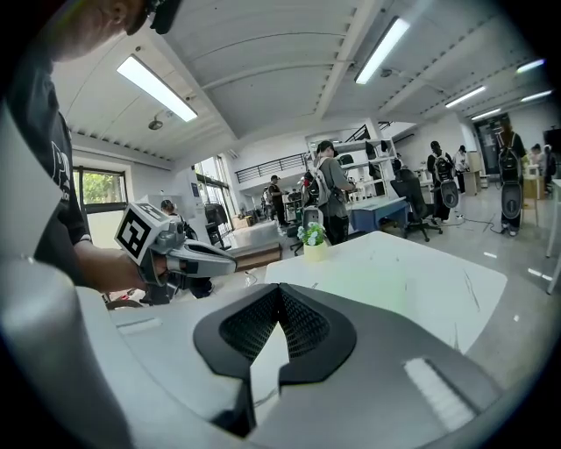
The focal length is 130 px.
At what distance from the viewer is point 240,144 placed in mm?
2689

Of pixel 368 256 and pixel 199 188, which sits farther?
pixel 199 188

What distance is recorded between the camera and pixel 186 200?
3202 millimetres

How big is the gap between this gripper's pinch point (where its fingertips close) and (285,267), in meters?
0.573

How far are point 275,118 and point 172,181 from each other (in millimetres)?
2953

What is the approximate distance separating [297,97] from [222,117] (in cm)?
142.1

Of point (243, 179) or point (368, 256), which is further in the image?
point (243, 179)

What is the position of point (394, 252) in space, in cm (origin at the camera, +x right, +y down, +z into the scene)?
(48.2, 13.9, 45.7)

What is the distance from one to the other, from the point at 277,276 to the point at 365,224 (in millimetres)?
1793

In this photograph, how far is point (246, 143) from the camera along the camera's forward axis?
8.903ft

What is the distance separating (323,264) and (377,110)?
4367 millimetres

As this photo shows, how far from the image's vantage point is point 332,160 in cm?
127.9

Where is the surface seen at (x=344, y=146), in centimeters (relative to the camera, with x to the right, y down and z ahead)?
(123.4, -142.7, 223.3)

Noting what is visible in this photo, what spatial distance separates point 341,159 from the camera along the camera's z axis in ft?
7.977

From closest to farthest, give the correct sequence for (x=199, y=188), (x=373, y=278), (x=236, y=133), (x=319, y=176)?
(x=373, y=278), (x=319, y=176), (x=236, y=133), (x=199, y=188)

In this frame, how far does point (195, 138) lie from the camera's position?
229.1 cm

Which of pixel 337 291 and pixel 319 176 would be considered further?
pixel 319 176

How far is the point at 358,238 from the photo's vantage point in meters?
0.710

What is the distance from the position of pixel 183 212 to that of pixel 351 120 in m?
4.527

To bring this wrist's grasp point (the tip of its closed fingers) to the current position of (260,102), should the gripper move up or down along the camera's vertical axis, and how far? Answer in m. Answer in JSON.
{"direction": "up", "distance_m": 2.112}

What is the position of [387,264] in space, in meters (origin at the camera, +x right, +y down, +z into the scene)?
(0.401, 0.169, 0.405)

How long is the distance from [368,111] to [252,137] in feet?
10.124

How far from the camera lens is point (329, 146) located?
4.603ft

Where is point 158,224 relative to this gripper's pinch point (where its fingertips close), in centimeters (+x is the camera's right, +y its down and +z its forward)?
(-17.9, -4.5, 5.1)

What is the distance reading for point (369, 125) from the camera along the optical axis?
2.648 meters

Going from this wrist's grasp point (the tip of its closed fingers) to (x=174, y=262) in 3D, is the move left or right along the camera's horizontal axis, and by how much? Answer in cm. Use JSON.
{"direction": "left", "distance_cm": 14.9}

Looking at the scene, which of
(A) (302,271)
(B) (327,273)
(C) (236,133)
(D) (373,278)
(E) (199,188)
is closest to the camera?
(D) (373,278)
